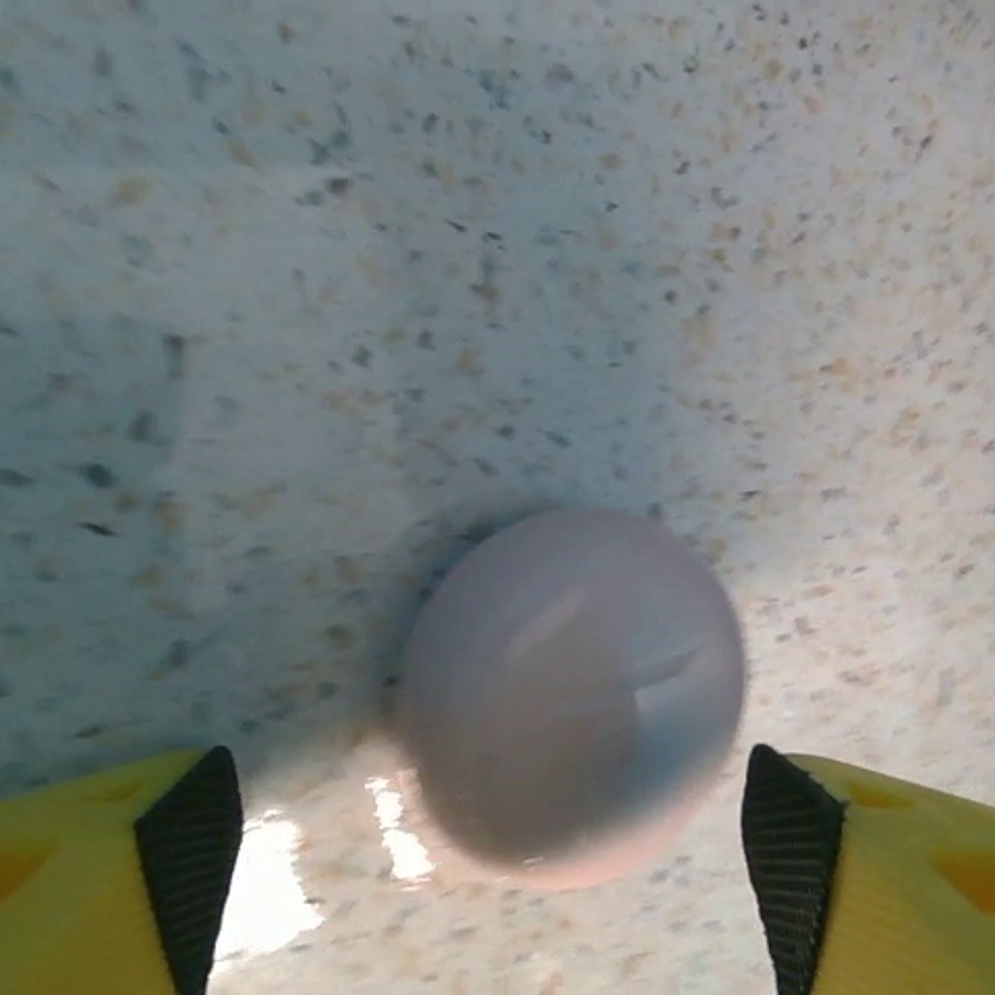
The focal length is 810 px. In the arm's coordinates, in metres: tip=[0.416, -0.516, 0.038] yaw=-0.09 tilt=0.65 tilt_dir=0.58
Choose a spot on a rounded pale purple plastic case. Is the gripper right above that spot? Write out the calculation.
Rounded pale purple plastic case: at (571, 699)
Going straight down, the gripper lands at: (490, 791)
Error right in the picture ≈ 0.009 m
Error up in the picture ≈ 0.010 m
Picture right, in the arm's axes = (cos(yaw), sin(yaw)) = (cos(-0.09), sin(-0.09)) = (0.996, -0.090)
Picture up, in the arm's axes = (-sin(yaw), cos(yaw)) = (0.090, 0.996)
Move = error right × picture right + error up × picture up = 0.009 × (0.996, -0.090) + 0.010 × (0.090, 0.996) = (0.010, 0.009) m
Target = tip + move = (0.416, -0.516) + (0.010, 0.009) = (0.426, -0.507) m
Distance to move = √(0.010² + 0.009²) = 0.013 m
Lined up (within 0.02 m)? 0.013 < 0.02, so yes
